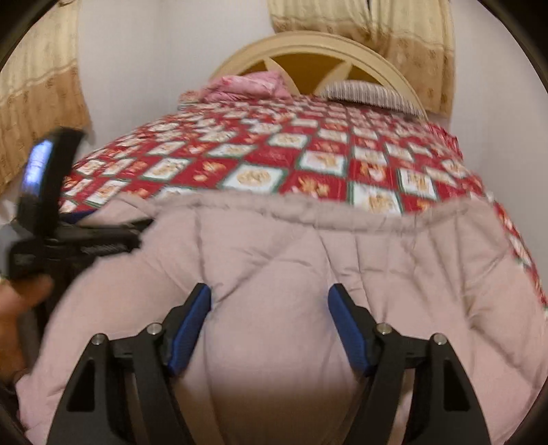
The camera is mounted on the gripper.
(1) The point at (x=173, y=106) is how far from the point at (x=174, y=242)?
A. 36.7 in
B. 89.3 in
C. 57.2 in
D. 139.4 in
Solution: B.
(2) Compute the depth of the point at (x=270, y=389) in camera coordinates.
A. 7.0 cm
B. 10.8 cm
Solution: A.
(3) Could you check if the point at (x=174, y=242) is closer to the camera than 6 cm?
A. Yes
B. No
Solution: B.
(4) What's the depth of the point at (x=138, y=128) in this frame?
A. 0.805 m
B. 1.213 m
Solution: A.
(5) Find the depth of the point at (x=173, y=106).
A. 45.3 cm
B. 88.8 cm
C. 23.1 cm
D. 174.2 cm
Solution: D.
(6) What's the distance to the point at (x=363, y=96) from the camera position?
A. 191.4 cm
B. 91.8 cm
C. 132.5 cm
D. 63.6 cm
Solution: B.
